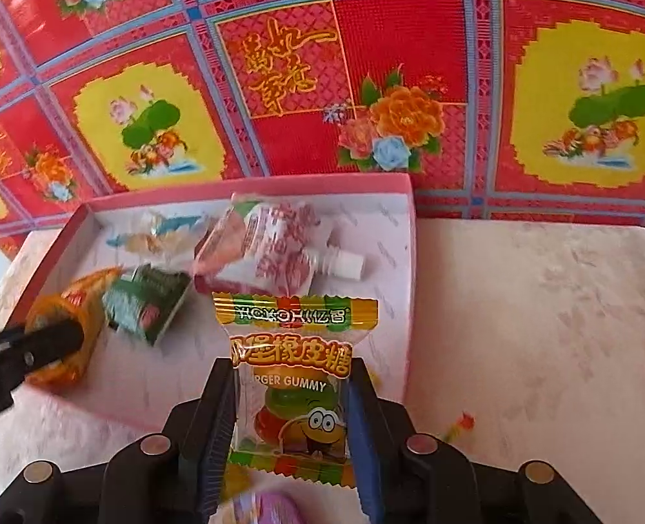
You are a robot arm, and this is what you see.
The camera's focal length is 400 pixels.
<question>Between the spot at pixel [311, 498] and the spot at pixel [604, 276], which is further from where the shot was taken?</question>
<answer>The spot at pixel [604, 276].</answer>
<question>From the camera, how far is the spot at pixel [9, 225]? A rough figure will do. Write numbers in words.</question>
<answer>Three hundred sixty-eight millimetres.</answer>
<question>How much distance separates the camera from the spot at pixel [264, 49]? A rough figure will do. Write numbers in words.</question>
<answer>One hundred ninety-three millimetres.</answer>
